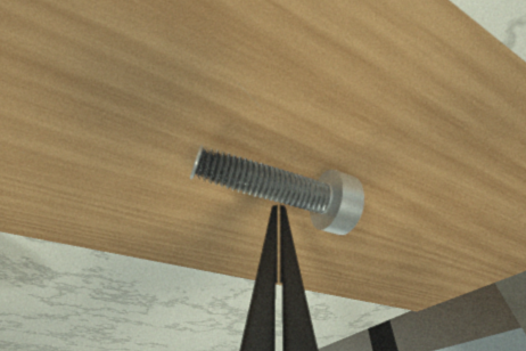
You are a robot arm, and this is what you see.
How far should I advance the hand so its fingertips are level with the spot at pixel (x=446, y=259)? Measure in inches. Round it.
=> Approximately 1 in
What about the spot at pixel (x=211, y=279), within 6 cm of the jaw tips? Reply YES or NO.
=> NO
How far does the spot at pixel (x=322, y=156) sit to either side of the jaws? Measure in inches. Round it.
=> Right 1 in
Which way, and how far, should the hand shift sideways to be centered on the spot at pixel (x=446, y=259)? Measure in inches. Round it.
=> Right 5 in
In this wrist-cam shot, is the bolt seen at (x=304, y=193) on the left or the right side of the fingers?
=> Right
